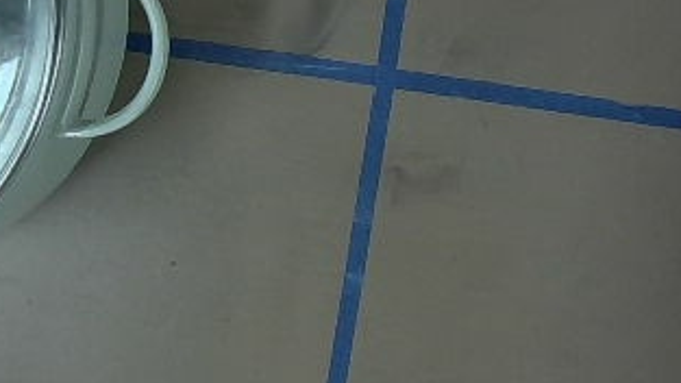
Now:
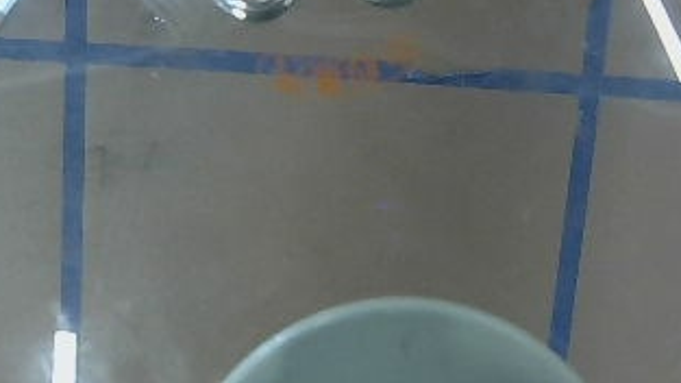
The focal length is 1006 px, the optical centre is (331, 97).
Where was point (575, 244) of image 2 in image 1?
out of view
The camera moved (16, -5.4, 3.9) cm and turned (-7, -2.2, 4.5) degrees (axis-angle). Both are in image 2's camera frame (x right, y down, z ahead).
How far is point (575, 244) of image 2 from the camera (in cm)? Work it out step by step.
In image 1: out of view, so can't triangulate
Estimated depth ≈ 47.1 cm
